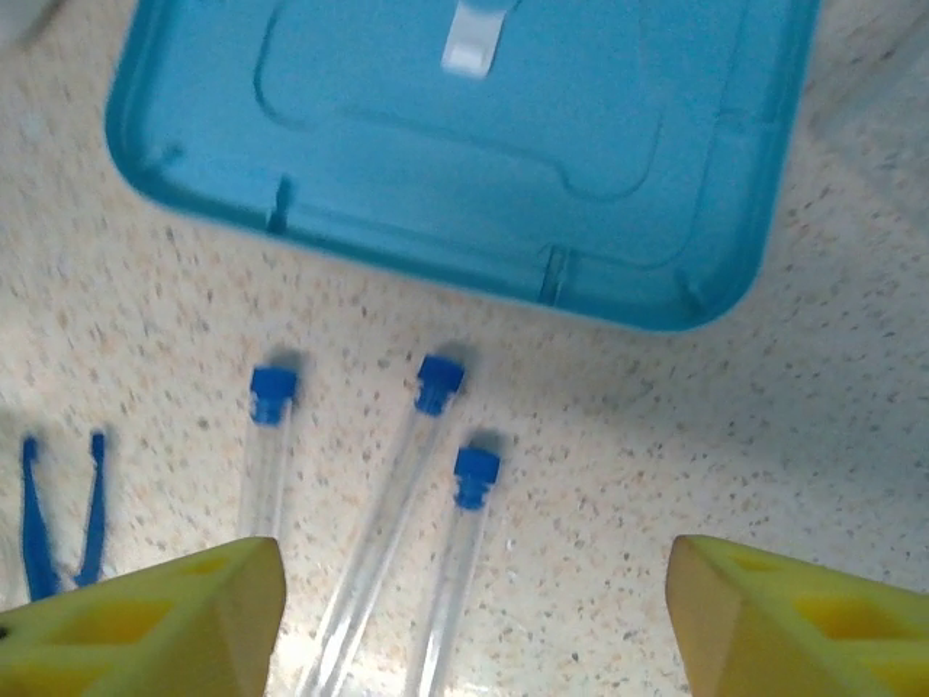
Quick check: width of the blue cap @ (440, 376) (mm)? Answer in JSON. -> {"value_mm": 13}
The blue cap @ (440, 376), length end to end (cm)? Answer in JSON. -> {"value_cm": 2.0}
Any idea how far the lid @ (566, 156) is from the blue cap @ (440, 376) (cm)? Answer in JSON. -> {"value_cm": 9.7}
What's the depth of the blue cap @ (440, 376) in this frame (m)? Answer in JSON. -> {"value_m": 0.203}
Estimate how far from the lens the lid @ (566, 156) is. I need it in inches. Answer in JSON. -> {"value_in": 8.5}
